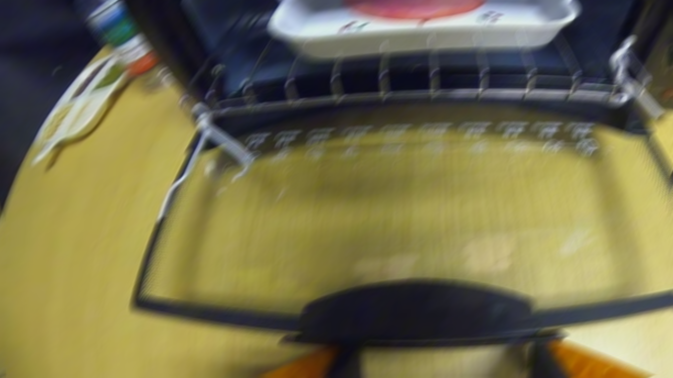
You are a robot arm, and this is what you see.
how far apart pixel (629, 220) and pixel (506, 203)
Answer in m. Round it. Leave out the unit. 0.07
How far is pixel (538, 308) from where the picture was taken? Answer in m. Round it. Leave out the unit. 0.14
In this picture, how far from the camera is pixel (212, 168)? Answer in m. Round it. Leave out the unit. 0.23
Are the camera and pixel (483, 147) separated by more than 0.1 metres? Yes.
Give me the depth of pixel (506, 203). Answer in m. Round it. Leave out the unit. 0.17
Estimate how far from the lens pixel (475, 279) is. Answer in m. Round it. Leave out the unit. 0.15
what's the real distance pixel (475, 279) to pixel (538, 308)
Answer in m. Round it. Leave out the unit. 0.03
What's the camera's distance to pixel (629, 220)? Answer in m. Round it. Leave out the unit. 0.15
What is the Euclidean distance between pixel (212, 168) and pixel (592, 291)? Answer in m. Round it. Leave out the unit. 0.24
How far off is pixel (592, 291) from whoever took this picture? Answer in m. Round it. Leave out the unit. 0.13
